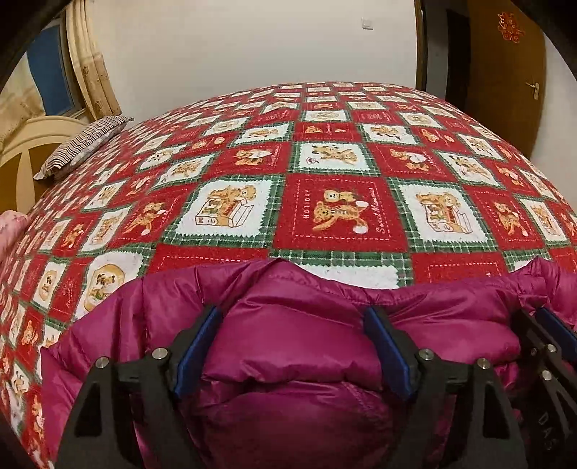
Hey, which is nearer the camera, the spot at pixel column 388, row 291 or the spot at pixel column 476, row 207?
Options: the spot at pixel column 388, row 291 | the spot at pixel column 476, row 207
the spot at pixel column 388, row 291
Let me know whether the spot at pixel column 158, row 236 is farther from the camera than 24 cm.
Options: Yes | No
No
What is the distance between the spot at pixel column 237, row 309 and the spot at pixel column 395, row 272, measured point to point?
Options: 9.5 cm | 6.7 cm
9.5 cm
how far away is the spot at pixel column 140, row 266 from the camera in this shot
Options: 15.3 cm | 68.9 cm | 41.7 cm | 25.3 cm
15.3 cm
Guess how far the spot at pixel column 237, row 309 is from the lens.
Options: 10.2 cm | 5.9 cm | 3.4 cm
10.2 cm
